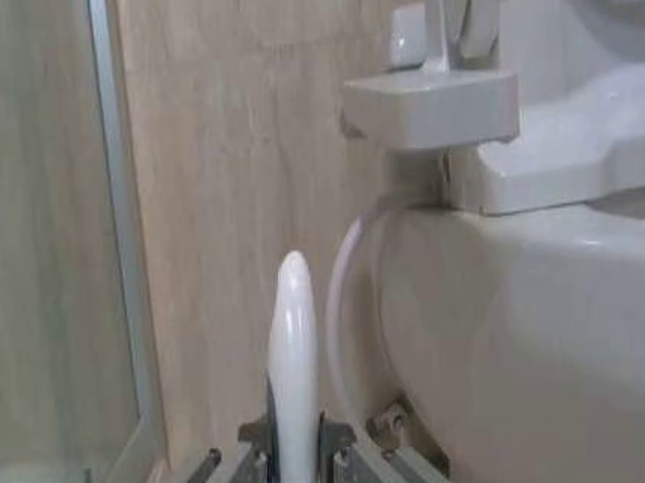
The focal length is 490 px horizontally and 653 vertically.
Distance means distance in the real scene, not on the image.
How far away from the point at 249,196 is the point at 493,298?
0.476 m

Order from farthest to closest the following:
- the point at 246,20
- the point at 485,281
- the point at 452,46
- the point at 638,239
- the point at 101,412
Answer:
the point at 246,20 > the point at 101,412 > the point at 452,46 > the point at 485,281 > the point at 638,239

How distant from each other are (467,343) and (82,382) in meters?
0.484

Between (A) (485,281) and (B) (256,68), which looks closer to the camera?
(A) (485,281)

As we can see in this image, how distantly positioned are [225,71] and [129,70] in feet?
0.482

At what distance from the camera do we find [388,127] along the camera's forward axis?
1.002 feet

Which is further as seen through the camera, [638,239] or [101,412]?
[101,412]

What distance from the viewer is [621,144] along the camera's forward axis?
0.412 meters

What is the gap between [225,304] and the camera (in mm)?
793

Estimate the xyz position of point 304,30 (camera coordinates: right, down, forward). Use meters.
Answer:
(-0.029, -0.236, 0.757)

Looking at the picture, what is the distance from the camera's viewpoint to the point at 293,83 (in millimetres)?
765

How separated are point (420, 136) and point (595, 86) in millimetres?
263

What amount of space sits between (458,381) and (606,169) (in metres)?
0.169

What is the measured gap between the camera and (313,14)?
0.756 metres

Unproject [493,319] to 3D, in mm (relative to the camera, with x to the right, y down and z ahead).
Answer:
(126, 44, 377)

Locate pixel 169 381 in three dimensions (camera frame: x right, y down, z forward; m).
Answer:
(-0.251, 0.172, 0.784)

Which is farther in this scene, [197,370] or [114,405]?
[197,370]

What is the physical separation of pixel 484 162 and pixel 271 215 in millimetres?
435

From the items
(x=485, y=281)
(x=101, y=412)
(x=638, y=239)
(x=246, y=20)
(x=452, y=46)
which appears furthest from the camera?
(x=246, y=20)

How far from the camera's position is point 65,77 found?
0.645 metres

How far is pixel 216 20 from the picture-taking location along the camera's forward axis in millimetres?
745

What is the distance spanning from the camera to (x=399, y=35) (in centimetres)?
63.0

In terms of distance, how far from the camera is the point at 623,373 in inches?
10.74
